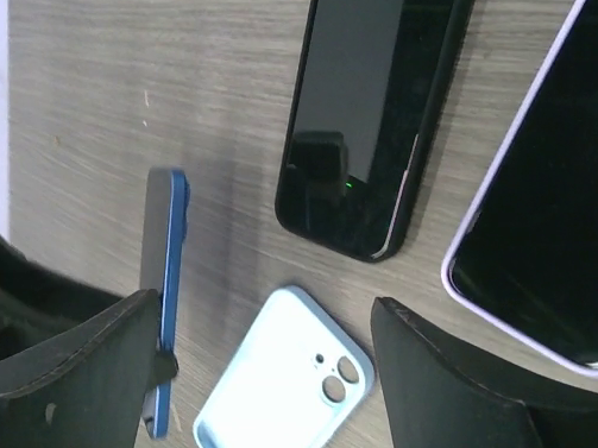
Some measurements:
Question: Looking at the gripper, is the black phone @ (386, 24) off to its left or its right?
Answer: Right

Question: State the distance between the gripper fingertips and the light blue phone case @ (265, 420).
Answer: 0.177m

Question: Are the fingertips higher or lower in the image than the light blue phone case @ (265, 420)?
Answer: Higher

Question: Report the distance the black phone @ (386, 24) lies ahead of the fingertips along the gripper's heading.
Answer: 0.125m

